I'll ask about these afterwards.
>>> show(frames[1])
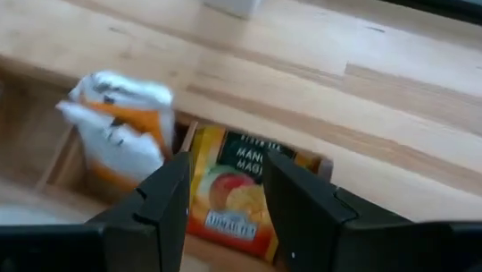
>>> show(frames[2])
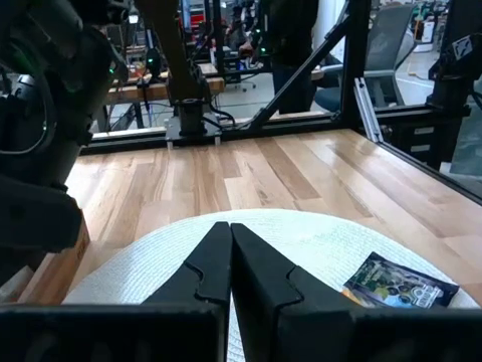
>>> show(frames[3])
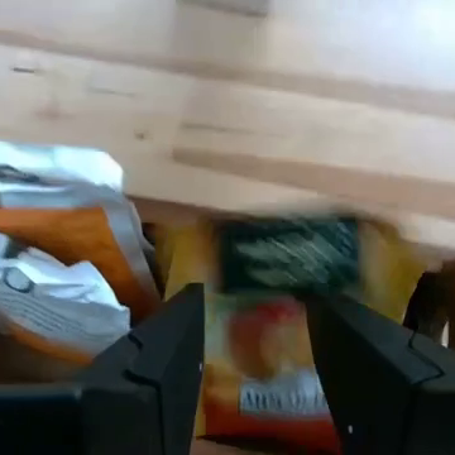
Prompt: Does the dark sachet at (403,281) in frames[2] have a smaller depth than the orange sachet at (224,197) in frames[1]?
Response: No

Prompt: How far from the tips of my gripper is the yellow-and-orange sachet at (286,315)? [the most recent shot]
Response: 0.4 inches

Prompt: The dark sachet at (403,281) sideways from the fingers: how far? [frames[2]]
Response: 6.8 inches to the right

